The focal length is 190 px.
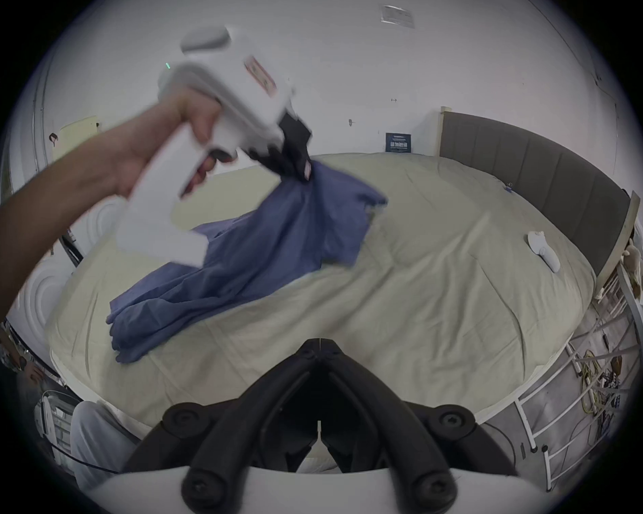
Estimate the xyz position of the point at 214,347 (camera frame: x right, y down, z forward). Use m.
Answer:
(-0.141, 0.119, 0.210)

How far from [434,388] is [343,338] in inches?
4.92

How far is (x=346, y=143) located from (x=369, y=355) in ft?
3.714

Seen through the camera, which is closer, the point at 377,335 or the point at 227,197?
the point at 377,335

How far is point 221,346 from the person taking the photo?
0.212 metres

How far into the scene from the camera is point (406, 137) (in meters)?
0.995

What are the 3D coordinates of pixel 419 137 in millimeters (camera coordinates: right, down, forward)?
(634, -773, 989)

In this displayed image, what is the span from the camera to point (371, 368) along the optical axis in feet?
0.616

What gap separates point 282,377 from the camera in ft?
0.225

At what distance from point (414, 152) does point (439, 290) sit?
1171 millimetres

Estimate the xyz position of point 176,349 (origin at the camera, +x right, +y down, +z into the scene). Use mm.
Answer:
(-205, 130, 202)

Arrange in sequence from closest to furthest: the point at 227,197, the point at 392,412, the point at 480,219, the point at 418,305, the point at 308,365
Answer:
the point at 392,412 → the point at 308,365 → the point at 418,305 → the point at 480,219 → the point at 227,197

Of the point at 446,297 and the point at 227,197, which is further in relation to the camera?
the point at 227,197

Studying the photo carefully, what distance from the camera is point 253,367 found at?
7.64 inches

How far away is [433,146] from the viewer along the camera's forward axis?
1.020 meters

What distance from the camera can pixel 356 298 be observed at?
0.262 metres

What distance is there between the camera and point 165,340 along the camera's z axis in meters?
0.210

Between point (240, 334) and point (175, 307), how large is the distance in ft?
0.377

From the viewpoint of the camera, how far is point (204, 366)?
0.189 meters

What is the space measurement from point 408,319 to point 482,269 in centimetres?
19.9

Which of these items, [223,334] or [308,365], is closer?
[308,365]

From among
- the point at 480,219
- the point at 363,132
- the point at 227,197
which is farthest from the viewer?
the point at 363,132

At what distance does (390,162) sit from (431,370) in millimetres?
869
